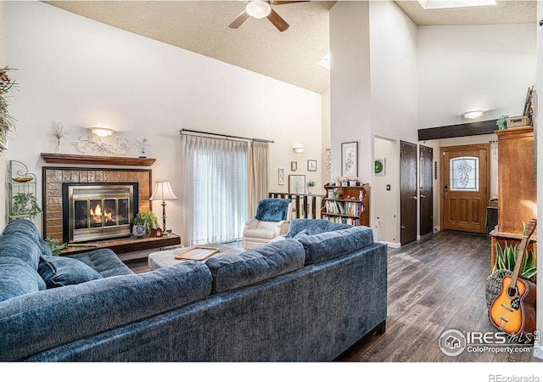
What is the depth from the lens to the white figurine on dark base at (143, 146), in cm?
480.5
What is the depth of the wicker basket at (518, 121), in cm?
274.8
